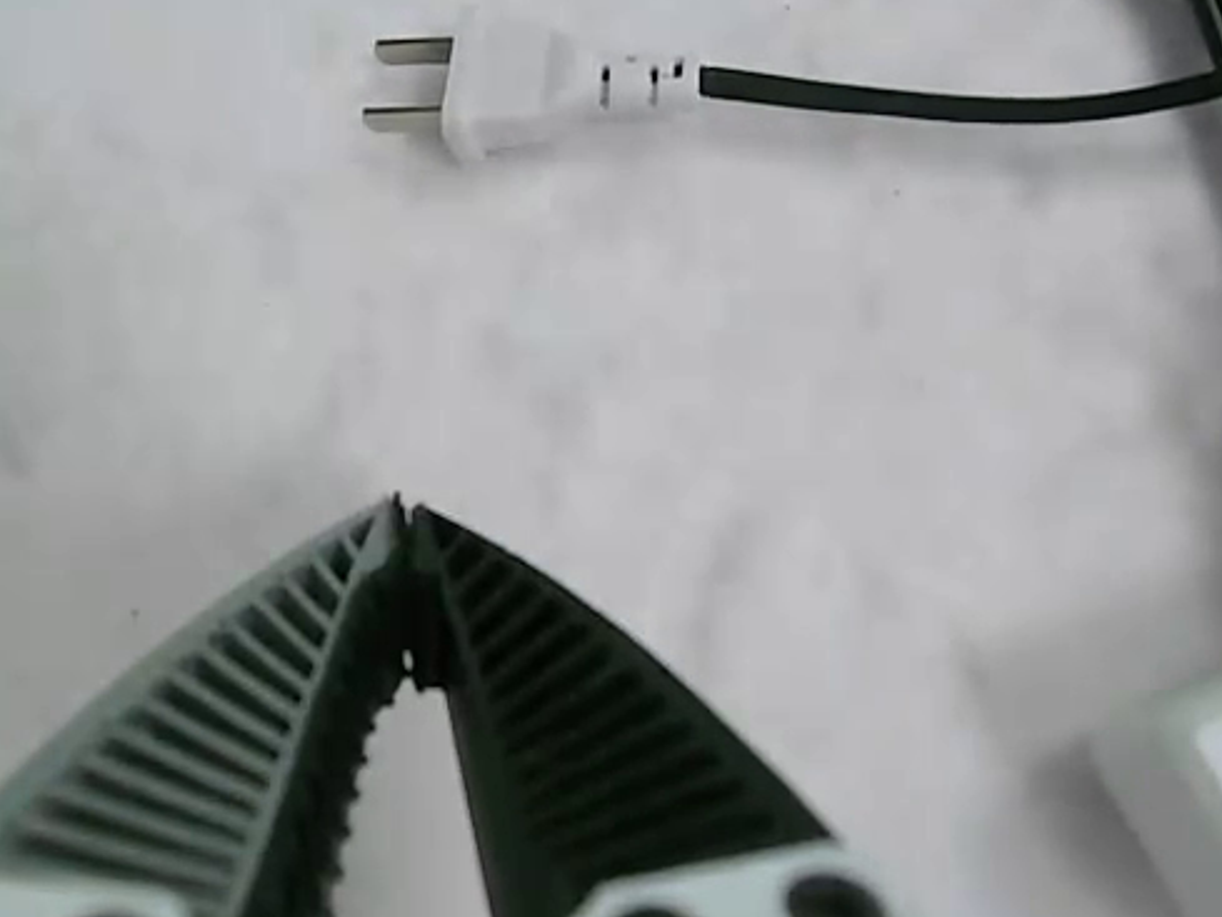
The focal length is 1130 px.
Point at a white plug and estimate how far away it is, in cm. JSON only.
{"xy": [523, 86], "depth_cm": 15.5}
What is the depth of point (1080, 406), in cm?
14.0
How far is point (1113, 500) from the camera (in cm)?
13.7
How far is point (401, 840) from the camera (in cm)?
13.6
